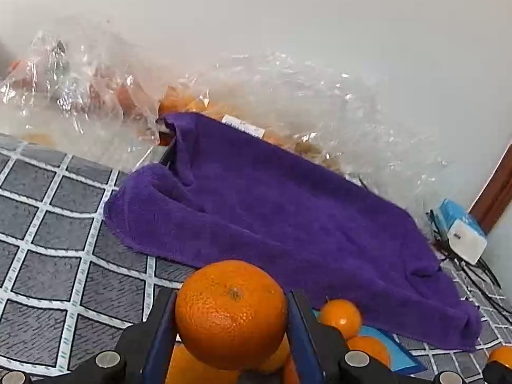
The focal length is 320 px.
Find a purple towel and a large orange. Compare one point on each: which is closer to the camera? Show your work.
Purple towel: at (235, 195), depth: about 31.4 cm
Large orange: at (229, 306), depth: about 9.9 cm
Compare the depths: 9.9 < 31.4
Closer: large orange
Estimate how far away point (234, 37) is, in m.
0.439
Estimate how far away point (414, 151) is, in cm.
46.7
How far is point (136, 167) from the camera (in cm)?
27.4
